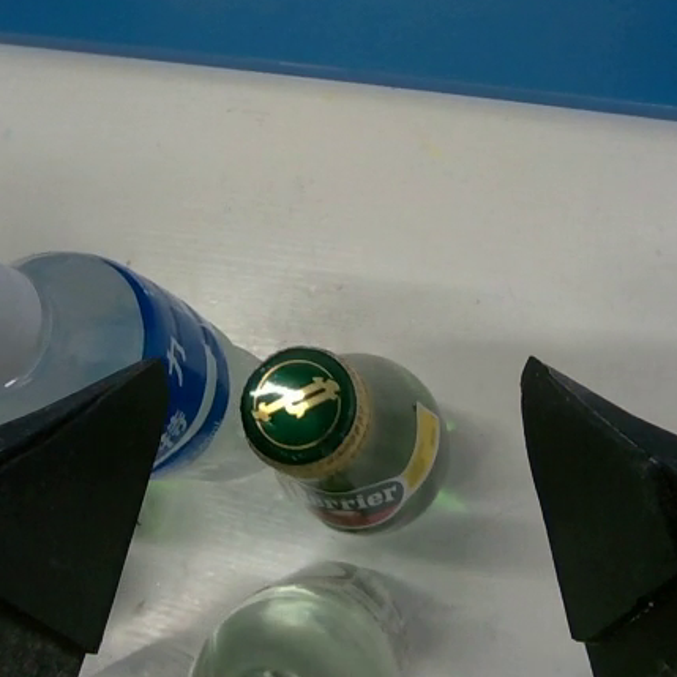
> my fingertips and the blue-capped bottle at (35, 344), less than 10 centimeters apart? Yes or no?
yes
